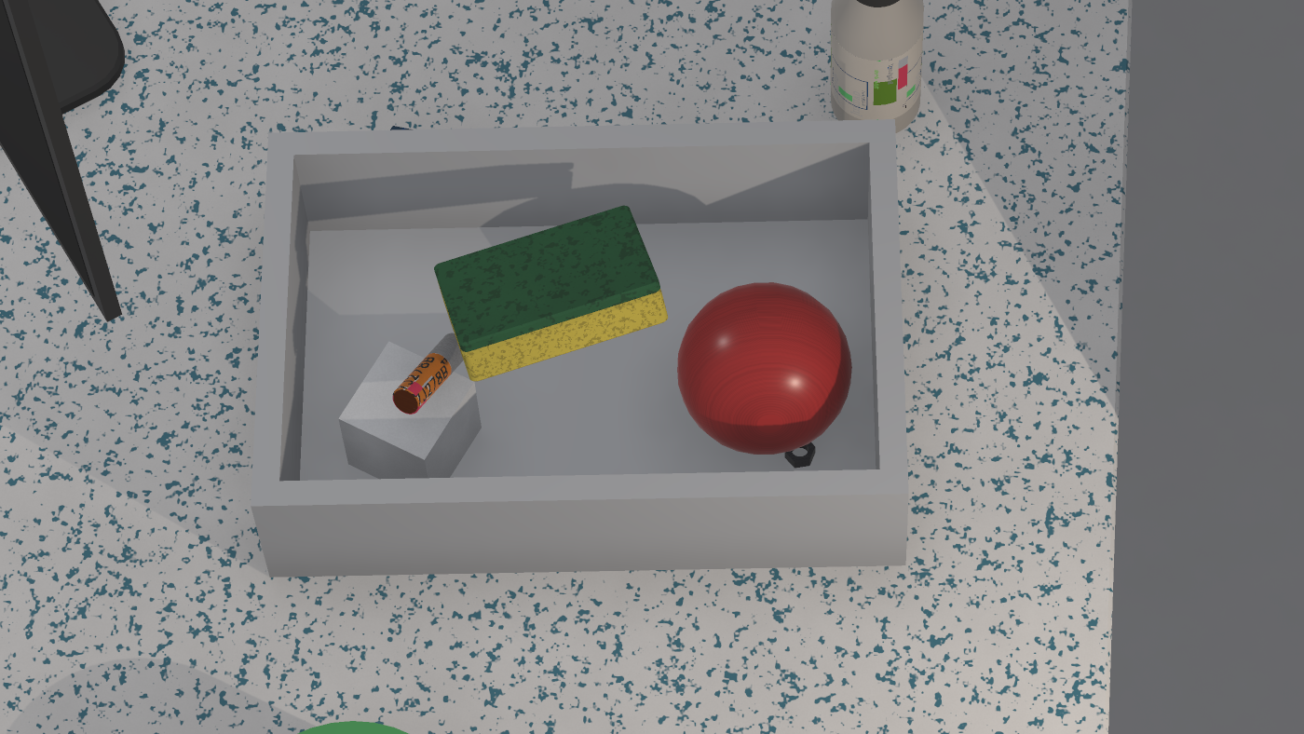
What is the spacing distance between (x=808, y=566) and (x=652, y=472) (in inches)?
3.48

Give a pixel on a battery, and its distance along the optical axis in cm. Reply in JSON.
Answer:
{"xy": [428, 375], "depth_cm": 194.8}

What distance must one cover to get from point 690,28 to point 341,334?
0.244 m

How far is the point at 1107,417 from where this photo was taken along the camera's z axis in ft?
6.568

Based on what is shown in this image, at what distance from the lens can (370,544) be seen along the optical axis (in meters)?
1.947

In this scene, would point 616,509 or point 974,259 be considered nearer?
point 616,509

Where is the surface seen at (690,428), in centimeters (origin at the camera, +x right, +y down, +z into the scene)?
(1.9, 3.0, 200.4)

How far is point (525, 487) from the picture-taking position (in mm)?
1911

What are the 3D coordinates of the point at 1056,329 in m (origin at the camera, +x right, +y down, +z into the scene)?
(0.196, -0.018, 2.026)

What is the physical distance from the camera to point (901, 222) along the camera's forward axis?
205.8cm

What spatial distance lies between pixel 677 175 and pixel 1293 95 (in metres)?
1.057

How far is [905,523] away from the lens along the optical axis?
192.9 cm

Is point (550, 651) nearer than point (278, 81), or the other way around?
point (550, 651)

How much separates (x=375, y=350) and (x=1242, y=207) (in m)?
1.058

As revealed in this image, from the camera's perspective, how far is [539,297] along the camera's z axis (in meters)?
1.942

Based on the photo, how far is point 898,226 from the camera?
77.55 inches

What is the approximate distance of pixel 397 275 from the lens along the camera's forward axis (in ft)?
6.726
